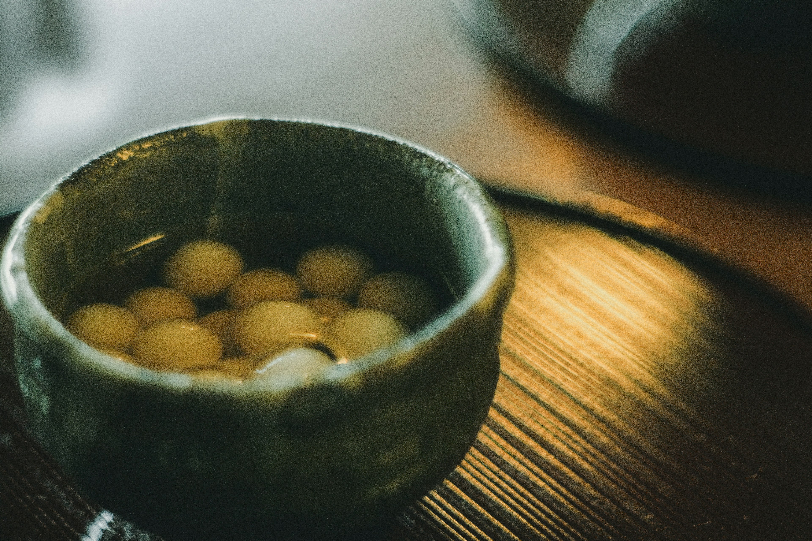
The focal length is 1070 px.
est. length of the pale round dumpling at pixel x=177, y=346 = 2.2cm
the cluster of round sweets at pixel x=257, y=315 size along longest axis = 9.4cm
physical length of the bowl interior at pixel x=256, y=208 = 11.1cm
